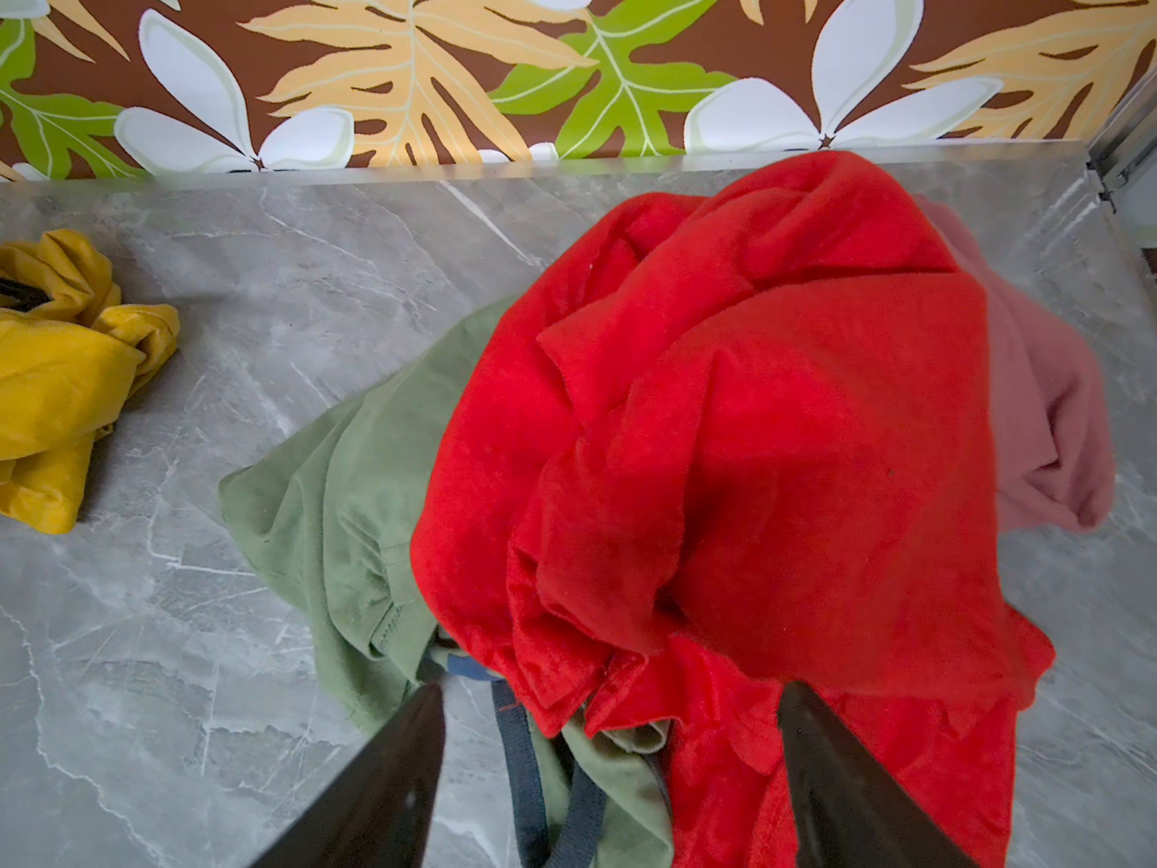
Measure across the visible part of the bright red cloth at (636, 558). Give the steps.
True span: about 22.7 cm
Endpoints: (425, 598), (995, 492)
Apparent span = sqrt((995 - 425)^2 + (598 - 492)^2) = 580 px
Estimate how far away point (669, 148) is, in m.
0.416
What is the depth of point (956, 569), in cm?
19.5
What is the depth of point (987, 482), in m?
0.198
